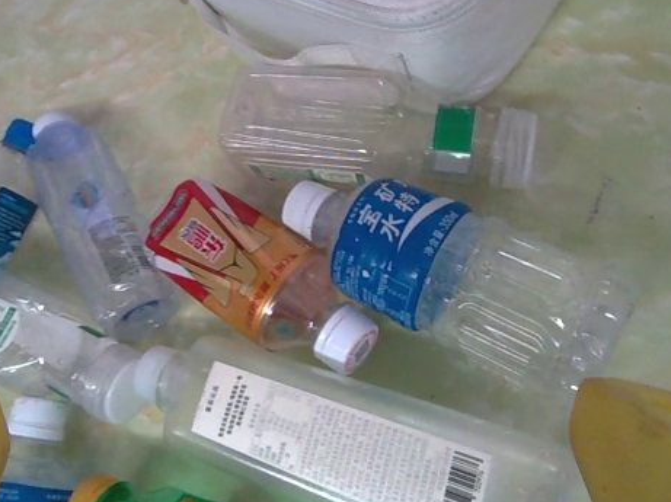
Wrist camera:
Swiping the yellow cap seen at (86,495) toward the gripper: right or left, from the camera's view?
right
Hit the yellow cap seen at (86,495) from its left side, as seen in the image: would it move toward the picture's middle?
yes
